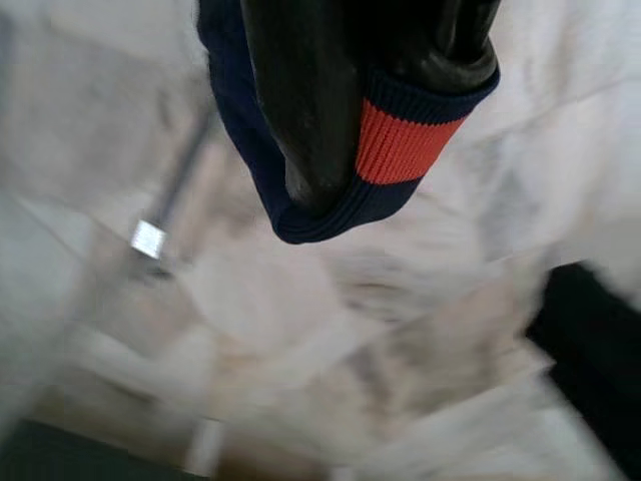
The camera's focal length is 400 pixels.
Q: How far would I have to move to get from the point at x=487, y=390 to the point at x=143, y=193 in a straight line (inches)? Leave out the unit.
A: 35.1
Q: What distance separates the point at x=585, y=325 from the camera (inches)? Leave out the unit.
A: 24.8
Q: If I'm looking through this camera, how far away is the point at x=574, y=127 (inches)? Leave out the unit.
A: 27.9
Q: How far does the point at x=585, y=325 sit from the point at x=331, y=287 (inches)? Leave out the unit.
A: 17.9
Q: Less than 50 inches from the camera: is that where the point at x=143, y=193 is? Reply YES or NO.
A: YES
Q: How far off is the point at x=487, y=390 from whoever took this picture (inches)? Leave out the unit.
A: 37.9
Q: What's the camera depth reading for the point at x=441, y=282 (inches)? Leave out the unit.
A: 33.4
